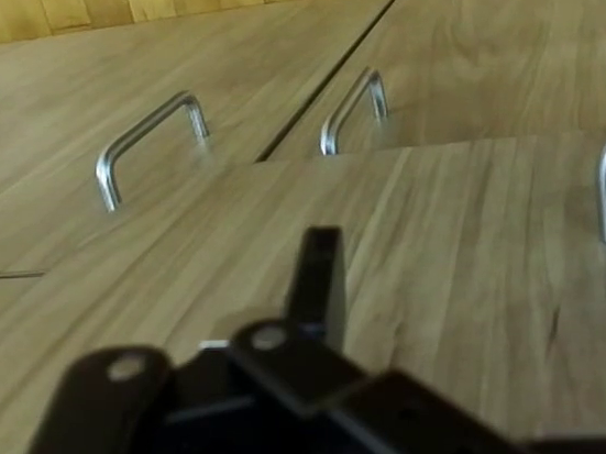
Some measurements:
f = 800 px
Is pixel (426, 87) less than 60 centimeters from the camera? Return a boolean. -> true
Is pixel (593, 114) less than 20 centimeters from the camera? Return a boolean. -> false
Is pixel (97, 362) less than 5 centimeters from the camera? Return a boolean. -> false
